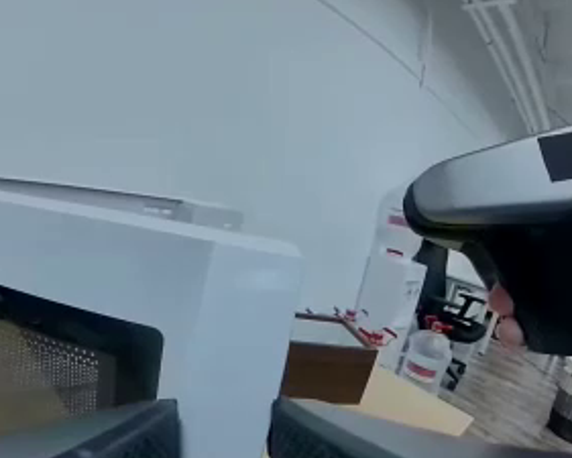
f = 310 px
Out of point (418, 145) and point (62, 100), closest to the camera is point (62, 100).
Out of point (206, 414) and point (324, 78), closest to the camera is point (206, 414).
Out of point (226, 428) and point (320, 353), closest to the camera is point (226, 428).
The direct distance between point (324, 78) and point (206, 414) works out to 1830 mm.
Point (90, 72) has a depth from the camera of 902 mm.
